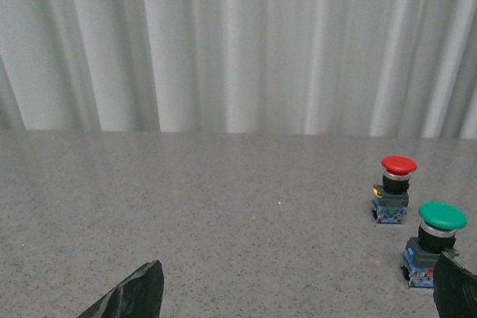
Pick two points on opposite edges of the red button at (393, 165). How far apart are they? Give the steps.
True size ≈ 3.7 cm
Opposite edges: (382, 165), (416, 165)
Size in the image = 416 - 382 = 34 px
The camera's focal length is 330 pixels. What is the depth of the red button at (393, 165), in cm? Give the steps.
Depth = focal length × true size / size in the image = 330 × 3.7 / 34 = 35.9 cm
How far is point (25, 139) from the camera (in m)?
0.642
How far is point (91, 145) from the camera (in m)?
0.620
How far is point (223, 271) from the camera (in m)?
0.320
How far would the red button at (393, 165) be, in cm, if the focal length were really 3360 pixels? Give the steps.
Depth = focal length × true size / size in the image = 3360 × 3.7 / 34 = 365.6 cm
